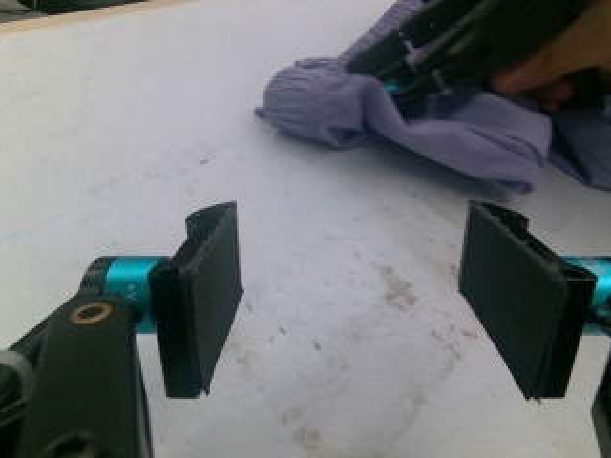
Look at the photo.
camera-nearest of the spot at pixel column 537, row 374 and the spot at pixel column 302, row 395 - The spot at pixel column 537, row 374.
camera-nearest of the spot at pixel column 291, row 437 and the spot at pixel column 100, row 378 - The spot at pixel column 100, row 378.
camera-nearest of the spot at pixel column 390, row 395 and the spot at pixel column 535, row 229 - The spot at pixel column 390, row 395.
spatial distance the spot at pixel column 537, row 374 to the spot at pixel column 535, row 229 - 15.1 cm.
